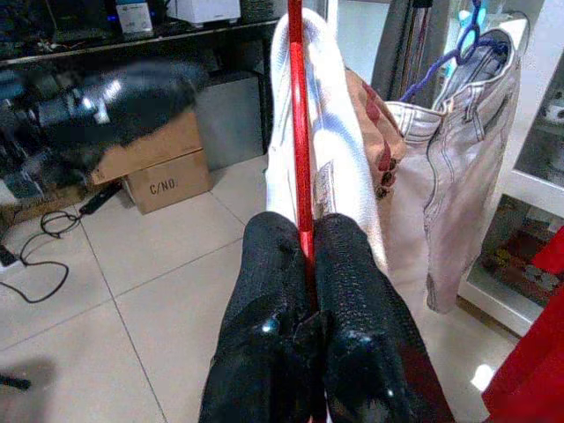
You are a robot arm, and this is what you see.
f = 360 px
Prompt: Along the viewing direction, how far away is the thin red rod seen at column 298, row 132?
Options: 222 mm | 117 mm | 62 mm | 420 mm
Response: 117 mm

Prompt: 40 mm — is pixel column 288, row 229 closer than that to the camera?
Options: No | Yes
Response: No

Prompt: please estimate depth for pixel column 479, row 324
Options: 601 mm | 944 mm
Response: 944 mm

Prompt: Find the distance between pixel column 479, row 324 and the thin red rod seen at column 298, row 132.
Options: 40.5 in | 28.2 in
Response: 40.5 in

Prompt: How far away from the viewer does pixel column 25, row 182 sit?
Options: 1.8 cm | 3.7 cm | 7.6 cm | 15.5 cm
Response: 15.5 cm

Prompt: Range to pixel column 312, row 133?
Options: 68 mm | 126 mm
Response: 126 mm

